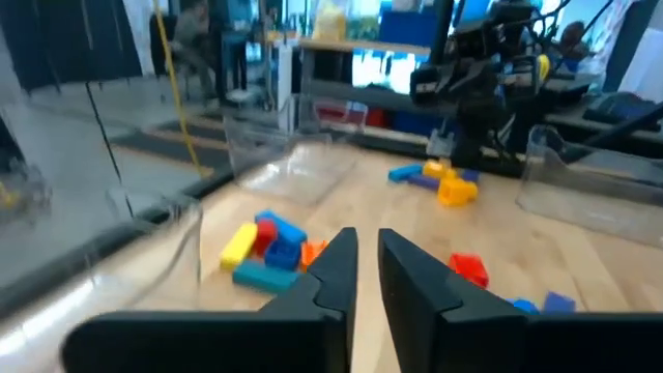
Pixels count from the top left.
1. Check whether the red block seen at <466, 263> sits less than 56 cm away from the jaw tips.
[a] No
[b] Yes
b
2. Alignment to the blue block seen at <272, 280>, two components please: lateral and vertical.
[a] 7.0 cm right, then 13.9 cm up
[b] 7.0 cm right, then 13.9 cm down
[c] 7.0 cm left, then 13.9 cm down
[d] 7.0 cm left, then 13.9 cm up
c
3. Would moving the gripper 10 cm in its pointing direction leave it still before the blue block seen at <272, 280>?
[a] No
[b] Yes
b
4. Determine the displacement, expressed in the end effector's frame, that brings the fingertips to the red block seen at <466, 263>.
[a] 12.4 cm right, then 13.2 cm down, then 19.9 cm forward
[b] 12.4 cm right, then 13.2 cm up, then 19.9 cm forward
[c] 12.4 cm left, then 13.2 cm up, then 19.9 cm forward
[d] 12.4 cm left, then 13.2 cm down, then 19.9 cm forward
a
